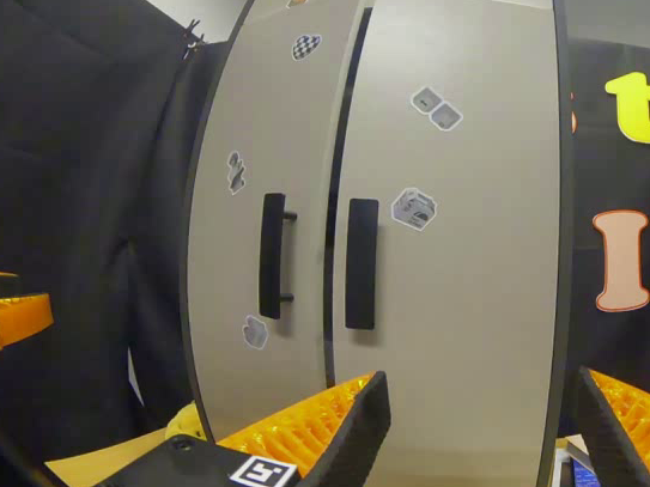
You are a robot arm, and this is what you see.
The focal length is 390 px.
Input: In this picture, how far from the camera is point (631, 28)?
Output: 79.0 centimeters
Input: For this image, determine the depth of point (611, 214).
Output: 77.4 centimeters
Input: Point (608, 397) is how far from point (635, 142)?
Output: 104.3 centimeters
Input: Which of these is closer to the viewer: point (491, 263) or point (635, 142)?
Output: point (491, 263)
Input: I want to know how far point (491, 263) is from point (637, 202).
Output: 75.3 centimeters
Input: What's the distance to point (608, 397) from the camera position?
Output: 9.4 centimeters
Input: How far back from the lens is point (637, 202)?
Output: 73.8 centimeters
